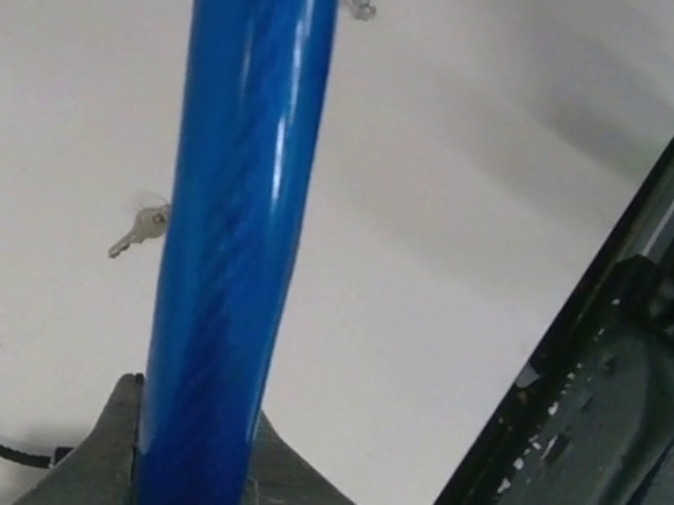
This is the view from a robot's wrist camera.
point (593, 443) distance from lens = 365 millimeters
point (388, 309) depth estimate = 353 millimeters
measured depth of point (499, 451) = 356 millimeters
